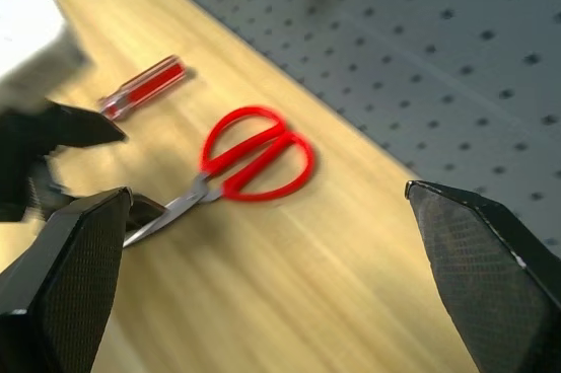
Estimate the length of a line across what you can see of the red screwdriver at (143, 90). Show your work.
True span ≈ 2.4 cm
Edges: (135, 77), (149, 99)
Span in pixels = √((149 - 135)² + (99 - 77)²) = 26 px
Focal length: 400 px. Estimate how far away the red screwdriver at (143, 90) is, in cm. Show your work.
Distance = focal length × true span / span in pixels = 400 × 2.4 / 26 = 36.9 cm
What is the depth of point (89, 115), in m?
0.26
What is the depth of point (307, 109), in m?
0.35
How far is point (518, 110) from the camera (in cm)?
21.9
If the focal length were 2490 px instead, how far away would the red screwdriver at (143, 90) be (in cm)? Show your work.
Distance = focal length × true span / span in pixels = 2490 × 2.4 / 26 = 229.8 cm
